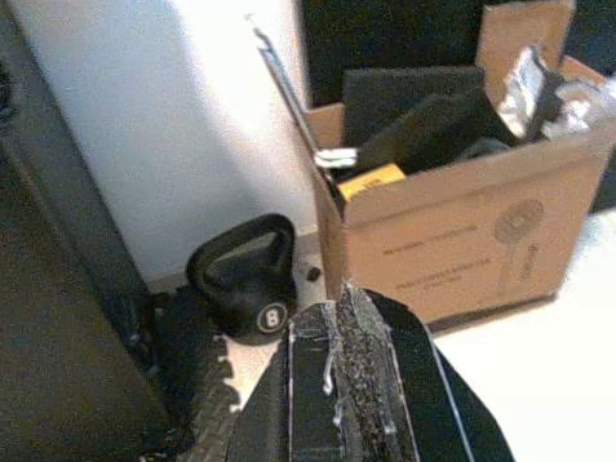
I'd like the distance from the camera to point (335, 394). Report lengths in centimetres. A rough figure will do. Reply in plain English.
The range from the camera to point (335, 394) is 7 cm.
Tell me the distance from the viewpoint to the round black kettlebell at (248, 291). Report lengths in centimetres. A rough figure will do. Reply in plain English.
The camera's distance to the round black kettlebell at (248, 291) comes out to 91 cm.
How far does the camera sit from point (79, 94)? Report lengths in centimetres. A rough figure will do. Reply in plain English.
From where the picture was taken, point (79, 94) is about 81 cm away.
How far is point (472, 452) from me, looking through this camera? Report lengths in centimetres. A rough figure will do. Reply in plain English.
The camera's distance to point (472, 452) comes out to 6 cm.
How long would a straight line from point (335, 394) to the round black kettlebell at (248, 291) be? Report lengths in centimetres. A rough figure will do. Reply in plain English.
Straight-line distance, point (335, 394) to the round black kettlebell at (248, 291): 85 cm.
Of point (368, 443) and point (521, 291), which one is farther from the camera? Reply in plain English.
Comparing point (368, 443) and point (521, 291), the more distant object is point (521, 291).
